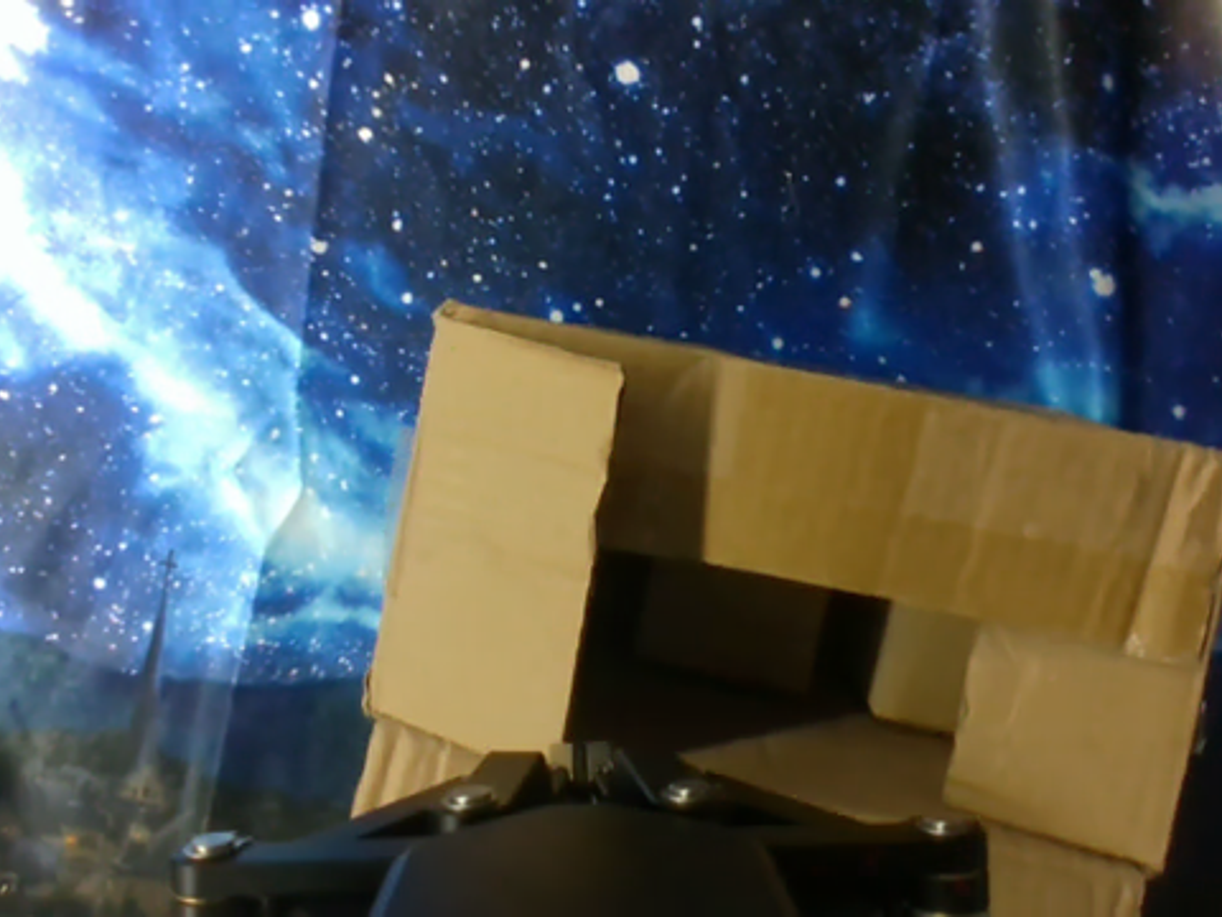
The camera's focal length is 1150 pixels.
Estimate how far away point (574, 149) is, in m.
0.42
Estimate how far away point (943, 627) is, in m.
0.37
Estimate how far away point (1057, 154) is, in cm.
40.1
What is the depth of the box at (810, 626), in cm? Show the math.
Actual span ≈ 20.7 cm
Edges: (395, 553), (1200, 695)
Apparent span = √((1200 - 395)² + (695 - 553)²) = 817 px
Depth = focal length · actual span / apparent span = 1150 · 20.7 / 817 = 29.1 cm
